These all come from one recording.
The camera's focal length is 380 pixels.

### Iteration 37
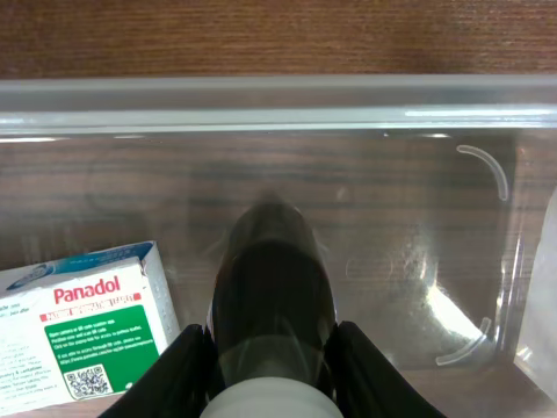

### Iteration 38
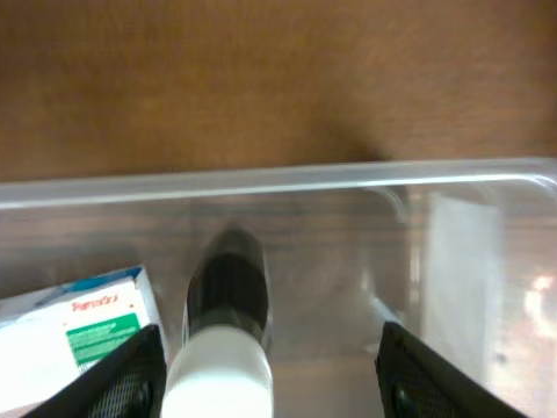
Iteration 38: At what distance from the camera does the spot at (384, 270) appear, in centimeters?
22.2 centimeters
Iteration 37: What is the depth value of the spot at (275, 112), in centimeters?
14.9 centimeters
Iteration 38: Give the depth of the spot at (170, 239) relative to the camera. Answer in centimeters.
20.8 centimeters
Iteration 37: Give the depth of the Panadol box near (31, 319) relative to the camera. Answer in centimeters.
12.7 centimeters
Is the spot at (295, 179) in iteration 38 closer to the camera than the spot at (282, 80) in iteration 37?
no
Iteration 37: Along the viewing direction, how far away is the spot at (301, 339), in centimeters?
8.1 centimeters
